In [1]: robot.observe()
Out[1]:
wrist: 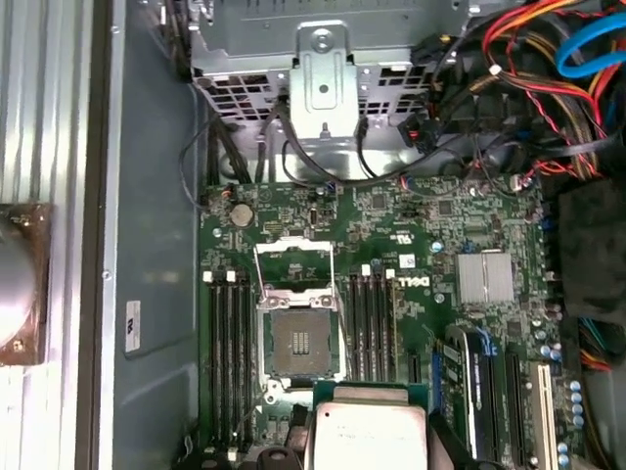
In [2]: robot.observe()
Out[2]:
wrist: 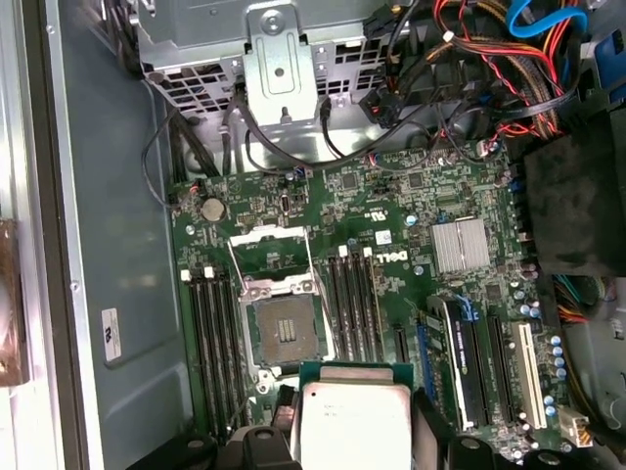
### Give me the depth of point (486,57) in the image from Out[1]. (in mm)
252mm

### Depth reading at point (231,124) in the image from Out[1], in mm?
363mm

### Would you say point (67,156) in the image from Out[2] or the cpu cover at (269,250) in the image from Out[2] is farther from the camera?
the cpu cover at (269,250) in the image from Out[2]

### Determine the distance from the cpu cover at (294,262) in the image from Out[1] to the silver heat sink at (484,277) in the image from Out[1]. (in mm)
163mm

